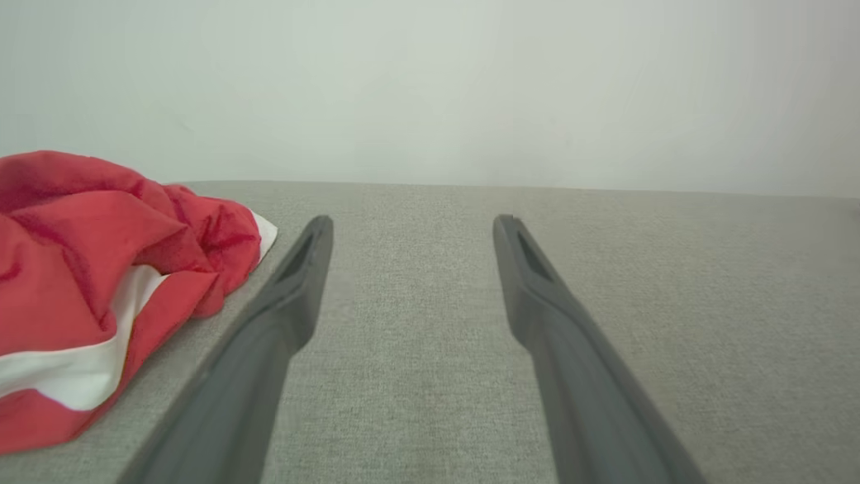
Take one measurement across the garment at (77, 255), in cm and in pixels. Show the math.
Actual size ≈ 14.7 cm
Edge pixels: (77, 156), (77, 434)
Apparent size = 434 - 156 = 278 px
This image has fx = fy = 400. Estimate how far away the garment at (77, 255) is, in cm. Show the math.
Distance from the camera = focal length × actual size / apparent size = 400 × 14.7 / 278 = 21.2 cm
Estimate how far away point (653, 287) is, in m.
0.286
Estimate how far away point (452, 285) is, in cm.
28.1
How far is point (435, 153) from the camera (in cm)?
60.1
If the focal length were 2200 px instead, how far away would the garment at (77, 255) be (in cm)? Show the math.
Distance from the camera = focal length × actual size / apparent size = 2200 × 14.7 / 278 = 116.3 cm
